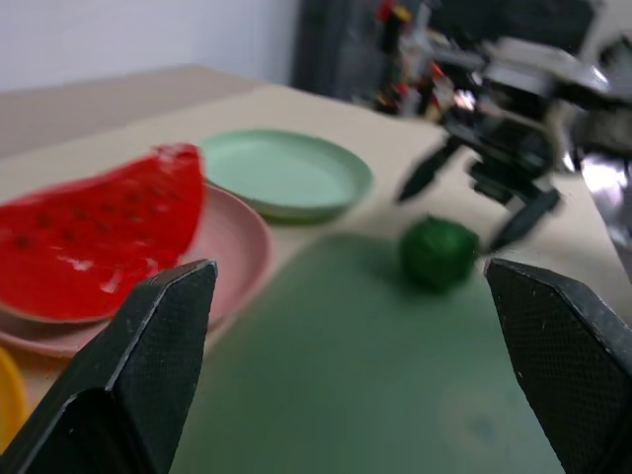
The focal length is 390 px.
So how far away from us is pixel x=497, y=92 in this picture (cm)? Just the number.
Answer:
26.5
Estimate the distance between the camera and pixel x=494, y=90. Measure in cm. Just the number.
Answer:
26.4
Which is nearer to us in this shot, pixel x=602, y=256 or pixel x=521, y=167?
Answer:
pixel x=521, y=167
